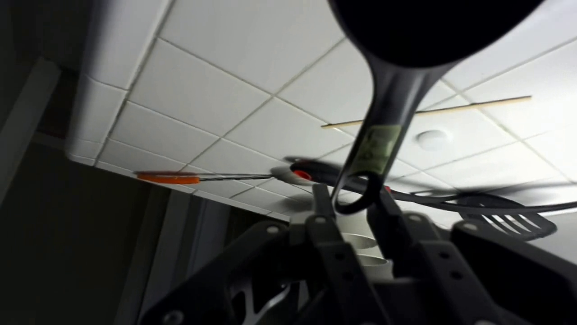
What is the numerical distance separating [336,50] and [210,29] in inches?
3.69

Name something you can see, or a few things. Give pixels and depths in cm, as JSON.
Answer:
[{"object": "handle", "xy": [389, 115], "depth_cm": 11.6}]

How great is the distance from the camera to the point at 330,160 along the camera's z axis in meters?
0.421

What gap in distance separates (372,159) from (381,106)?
2.5cm

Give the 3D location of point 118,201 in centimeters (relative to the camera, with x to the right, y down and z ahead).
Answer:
(-108.7, 23.4, 209.0)

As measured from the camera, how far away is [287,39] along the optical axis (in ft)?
0.791

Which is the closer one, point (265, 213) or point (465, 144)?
point (465, 144)

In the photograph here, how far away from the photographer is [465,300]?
0.253 feet

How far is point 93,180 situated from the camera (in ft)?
6.775

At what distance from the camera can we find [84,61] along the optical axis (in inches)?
11.48

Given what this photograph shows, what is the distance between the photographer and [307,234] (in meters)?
0.123

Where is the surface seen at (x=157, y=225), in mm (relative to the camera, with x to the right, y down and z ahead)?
(-779, 354, 1940)

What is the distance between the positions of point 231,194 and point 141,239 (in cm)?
163.4

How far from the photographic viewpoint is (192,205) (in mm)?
1816

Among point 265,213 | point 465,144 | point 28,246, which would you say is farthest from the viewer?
point 28,246

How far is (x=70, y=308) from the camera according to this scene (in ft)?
5.923

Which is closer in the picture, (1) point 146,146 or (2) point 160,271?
(1) point 146,146

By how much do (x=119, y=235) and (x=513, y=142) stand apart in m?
2.171
